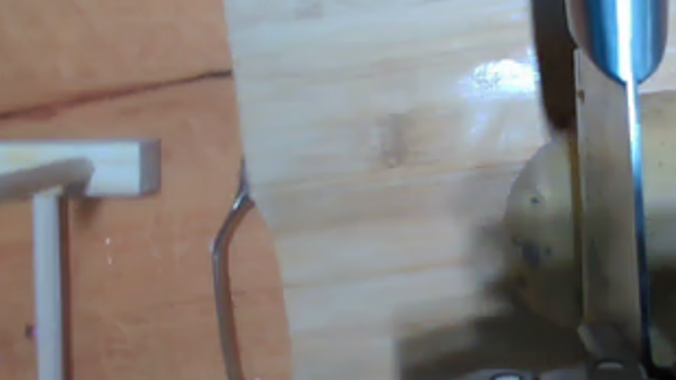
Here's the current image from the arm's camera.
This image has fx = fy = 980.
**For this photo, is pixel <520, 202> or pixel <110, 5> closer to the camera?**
Pixel <520, 202>.

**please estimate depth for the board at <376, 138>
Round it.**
About 36 cm.

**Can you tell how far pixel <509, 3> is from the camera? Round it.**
About 34 cm.

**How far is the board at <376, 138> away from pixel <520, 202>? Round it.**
About 7 cm.

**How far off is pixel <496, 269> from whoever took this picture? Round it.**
About 35 cm.

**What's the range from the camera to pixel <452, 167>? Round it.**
About 35 cm.

